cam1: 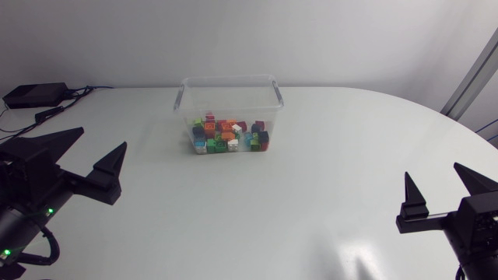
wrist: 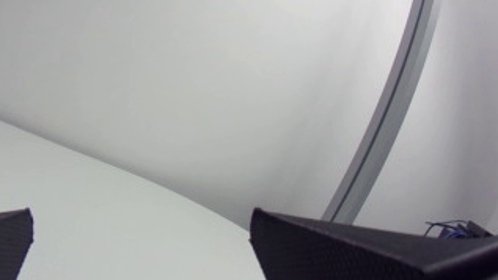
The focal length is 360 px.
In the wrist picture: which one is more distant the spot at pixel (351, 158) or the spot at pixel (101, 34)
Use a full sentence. Of the spot at pixel (351, 158) and the spot at pixel (101, 34), the one farther from the camera is the spot at pixel (351, 158).
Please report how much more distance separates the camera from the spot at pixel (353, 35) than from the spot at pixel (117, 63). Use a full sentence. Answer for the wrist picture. How much farther the spot at pixel (353, 35) is than the spot at pixel (117, 63) from the camera: 7.9 in.
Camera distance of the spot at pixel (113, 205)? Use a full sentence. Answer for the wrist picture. The distance from the camera to the spot at pixel (113, 205) is 22.4 in.
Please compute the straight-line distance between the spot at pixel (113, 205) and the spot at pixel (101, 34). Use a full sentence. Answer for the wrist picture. The real-world distance between the spot at pixel (113, 205) and the spot at pixel (101, 34) is approximately 14.6 in.
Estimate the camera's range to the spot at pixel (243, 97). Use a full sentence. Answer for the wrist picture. The z-distance from the camera to the spot at pixel (243, 97) is 33.2 in.
